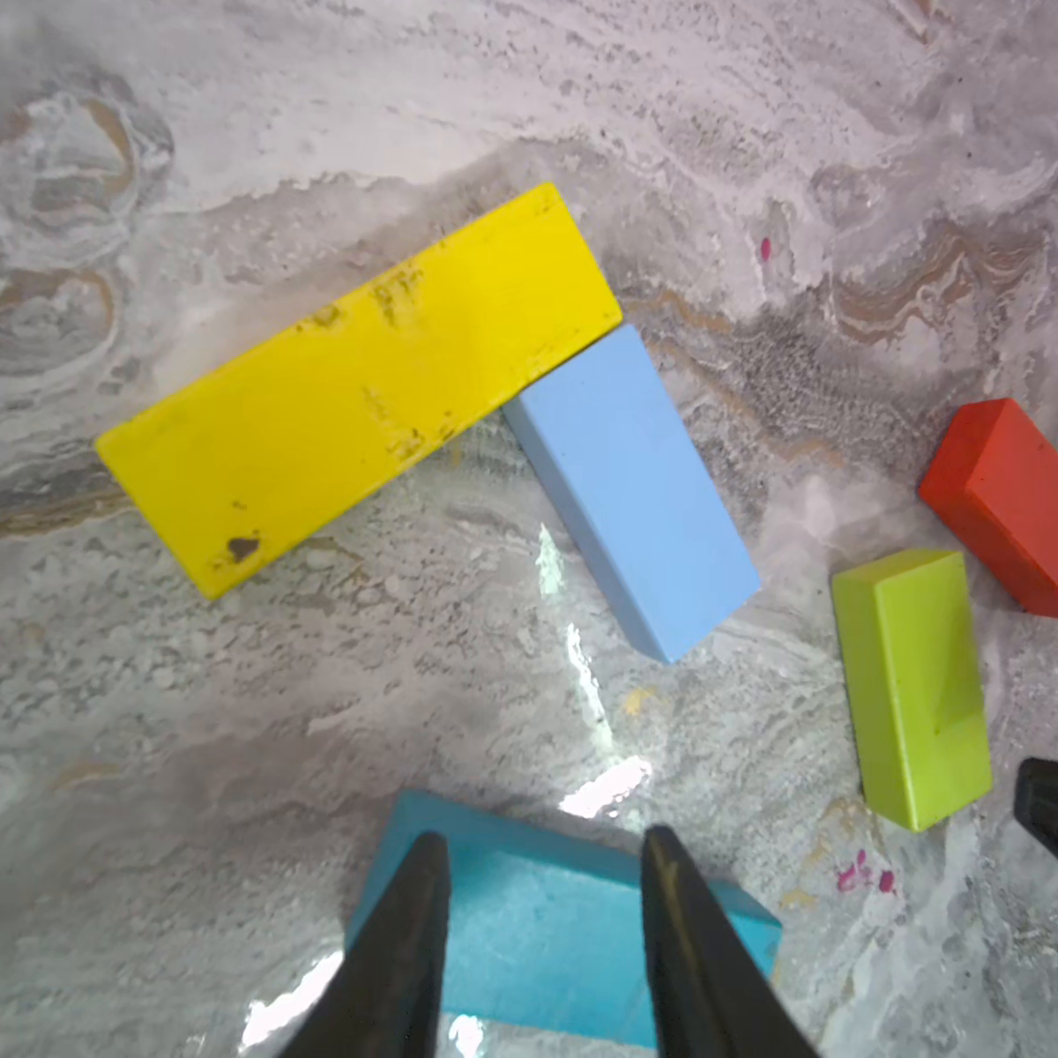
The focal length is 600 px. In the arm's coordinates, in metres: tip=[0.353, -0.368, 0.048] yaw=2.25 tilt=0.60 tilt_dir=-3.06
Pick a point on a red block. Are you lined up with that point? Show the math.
Red block: pixel (1018, 510)
Where the gripper would land if lowered straight down: (493, 780)
Gap right in the image ≈ 0.140 m
Gap up in the image ≈ 0.054 m
Image right, in the arm's axes = (cos(yaw), sin(yaw)) = (cos(2.25), sin(2.25)) = (-0.628, 0.778)
Image up, in the arm's axes = (-sin(yaw), cos(yaw)) = (-0.778, -0.628)
Move = gap right · image right + gap up · image up = 0.140 · (-0.628, 0.778) + 0.054 · (-0.778, -0.628) = (-0.130, 0.075) m
Goal = tip + move = (0.353, -0.368) + (-0.130, 0.075) = (0.223, -0.293) m
Length of the move = √((-0.130)² + 0.075²) = 0.150 m
Lined up (within 0.02 m)? 0.150 ≥ 0.02, so no
